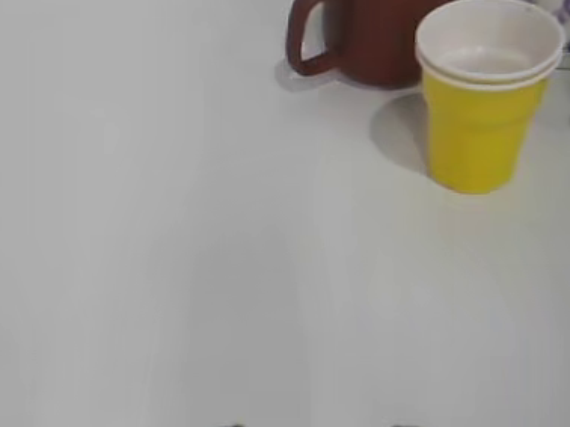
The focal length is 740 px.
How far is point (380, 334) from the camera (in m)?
0.352
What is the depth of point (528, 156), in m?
0.430
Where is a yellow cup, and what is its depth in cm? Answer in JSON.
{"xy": [486, 94], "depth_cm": 36.3}
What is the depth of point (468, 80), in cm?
36.1
